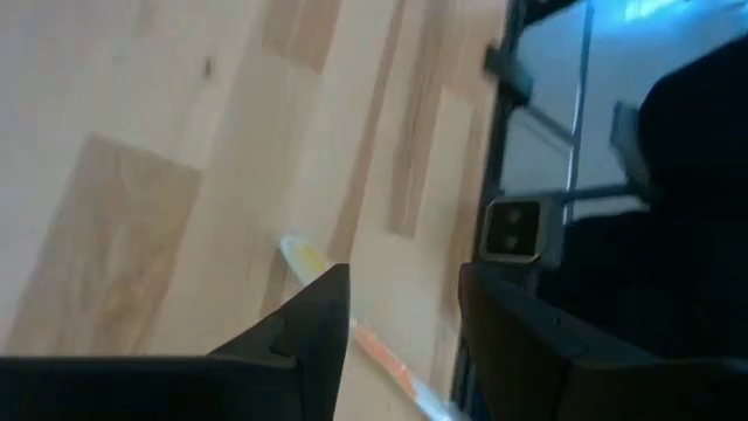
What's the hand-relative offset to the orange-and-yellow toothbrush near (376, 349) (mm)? Left by 10 mm, then down by 97 mm, then forward by 87 mm.
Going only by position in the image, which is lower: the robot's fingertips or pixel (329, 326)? Pixel (329, 326).
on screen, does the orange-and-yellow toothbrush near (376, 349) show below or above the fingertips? Below.
